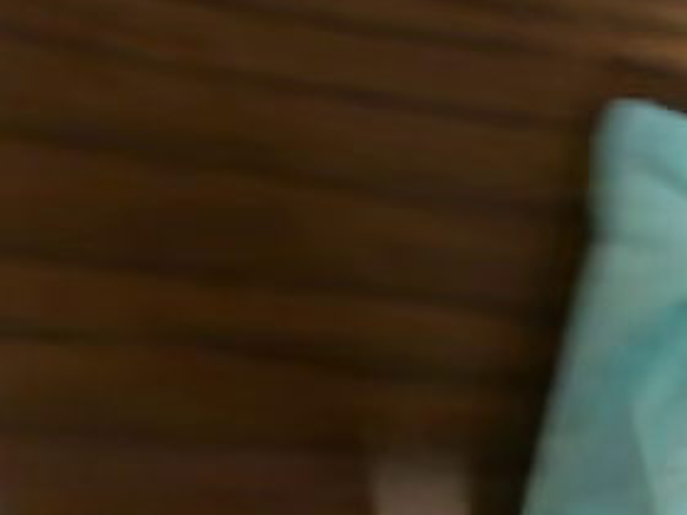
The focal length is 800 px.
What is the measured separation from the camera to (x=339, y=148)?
10.1 centimetres

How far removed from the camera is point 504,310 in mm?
105

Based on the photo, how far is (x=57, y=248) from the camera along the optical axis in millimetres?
97

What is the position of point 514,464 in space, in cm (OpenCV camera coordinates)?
(2.3, 2.9, 10.6)

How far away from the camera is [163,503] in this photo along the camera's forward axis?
100 mm

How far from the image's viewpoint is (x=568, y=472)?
0.311ft

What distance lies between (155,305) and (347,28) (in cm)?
4.0

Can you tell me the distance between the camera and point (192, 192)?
99mm

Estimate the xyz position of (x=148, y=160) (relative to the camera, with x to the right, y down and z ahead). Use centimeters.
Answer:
(-2.1, -1.1, 9.8)

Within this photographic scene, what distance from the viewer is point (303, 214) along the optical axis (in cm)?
10.1

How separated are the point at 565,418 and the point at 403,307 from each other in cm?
2.5

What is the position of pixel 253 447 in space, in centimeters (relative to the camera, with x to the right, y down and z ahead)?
(-1.1, 2.4, 10.1)

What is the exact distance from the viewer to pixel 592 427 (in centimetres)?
9.5

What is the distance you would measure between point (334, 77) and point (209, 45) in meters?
0.014

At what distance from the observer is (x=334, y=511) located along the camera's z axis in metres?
0.103

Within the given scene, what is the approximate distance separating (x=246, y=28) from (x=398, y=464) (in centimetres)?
5.7

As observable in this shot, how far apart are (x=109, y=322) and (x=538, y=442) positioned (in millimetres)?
56

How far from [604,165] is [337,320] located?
1.59 inches
